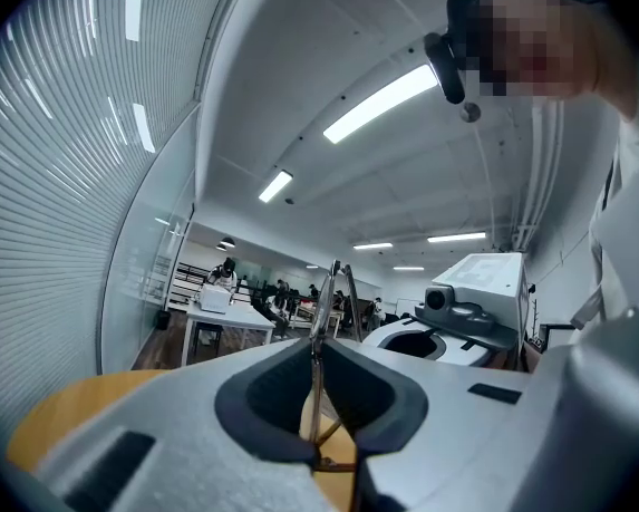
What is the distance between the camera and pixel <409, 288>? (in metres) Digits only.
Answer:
5.905
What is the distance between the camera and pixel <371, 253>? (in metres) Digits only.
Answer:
6.301
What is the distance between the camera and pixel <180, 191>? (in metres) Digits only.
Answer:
1.551
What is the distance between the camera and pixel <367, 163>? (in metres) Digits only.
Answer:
2.869
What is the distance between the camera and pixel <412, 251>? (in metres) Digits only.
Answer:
5.789
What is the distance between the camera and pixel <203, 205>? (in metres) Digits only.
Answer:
3.548
